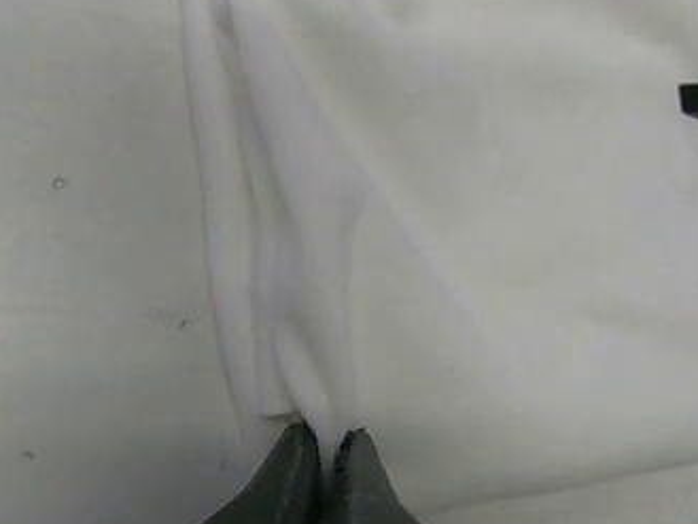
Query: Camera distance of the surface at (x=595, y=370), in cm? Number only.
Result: 16.1
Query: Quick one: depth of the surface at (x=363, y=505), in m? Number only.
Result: 0.102
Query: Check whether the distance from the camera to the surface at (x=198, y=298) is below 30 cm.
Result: yes
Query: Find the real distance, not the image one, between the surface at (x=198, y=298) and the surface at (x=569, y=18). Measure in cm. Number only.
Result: 9.6
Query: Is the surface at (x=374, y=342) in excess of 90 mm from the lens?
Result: yes
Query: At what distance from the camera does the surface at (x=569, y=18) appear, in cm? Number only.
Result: 17.7
